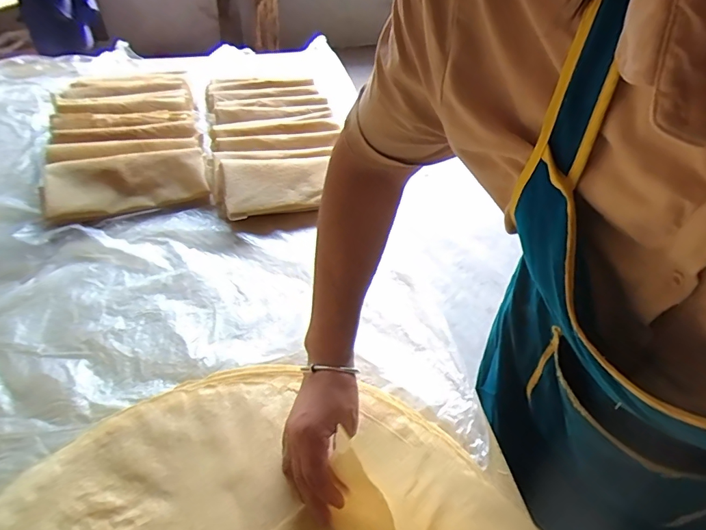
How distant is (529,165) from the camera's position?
0.265 m

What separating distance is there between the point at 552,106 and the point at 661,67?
0.080 m

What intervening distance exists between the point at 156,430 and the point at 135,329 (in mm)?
176

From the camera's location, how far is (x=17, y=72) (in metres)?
1.177

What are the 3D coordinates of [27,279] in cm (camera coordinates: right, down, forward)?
(-49.8, 2.2, 66.7)

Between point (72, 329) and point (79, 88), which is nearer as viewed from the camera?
point (72, 329)

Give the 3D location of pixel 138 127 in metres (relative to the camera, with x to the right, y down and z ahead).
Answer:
(-0.432, -0.276, 0.879)

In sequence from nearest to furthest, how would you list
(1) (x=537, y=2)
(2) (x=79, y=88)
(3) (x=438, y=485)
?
1. (1) (x=537, y=2)
2. (3) (x=438, y=485)
3. (2) (x=79, y=88)

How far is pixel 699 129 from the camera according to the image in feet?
0.505

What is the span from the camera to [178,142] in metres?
0.866

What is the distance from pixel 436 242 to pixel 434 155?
152.2 cm

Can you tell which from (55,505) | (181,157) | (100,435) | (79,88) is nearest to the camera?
(55,505)

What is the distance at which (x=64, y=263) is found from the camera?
69.1cm

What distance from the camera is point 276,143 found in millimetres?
891

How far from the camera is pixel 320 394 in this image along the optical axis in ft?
1.405

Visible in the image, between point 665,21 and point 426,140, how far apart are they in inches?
8.03

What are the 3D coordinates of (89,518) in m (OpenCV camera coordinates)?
(-0.259, 0.248, 0.428)

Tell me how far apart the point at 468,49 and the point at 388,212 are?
0.209 m

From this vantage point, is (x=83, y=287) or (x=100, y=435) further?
(x=83, y=287)

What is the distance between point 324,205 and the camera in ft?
1.448

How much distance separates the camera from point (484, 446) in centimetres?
50.1

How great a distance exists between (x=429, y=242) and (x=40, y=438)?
155.5 centimetres

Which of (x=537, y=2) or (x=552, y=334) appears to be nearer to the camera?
(x=537, y=2)
